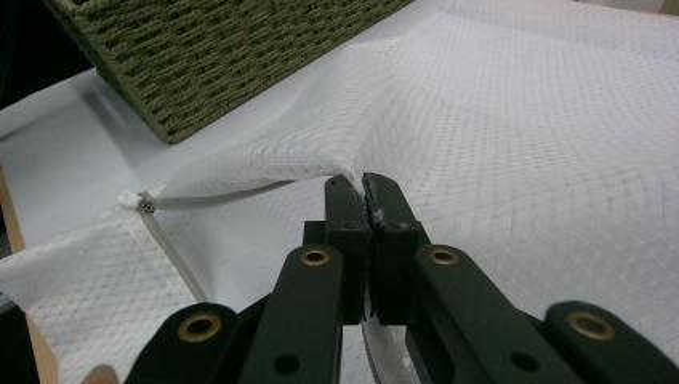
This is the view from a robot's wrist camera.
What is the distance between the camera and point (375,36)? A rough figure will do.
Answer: about 38 centimeters
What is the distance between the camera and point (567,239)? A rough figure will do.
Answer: about 19 centimeters
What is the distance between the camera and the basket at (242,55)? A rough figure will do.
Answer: about 32 centimeters
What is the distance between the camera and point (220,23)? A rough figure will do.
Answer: about 29 centimeters
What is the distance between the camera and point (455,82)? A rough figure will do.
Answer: about 30 centimeters
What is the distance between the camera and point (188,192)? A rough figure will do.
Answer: about 22 centimeters
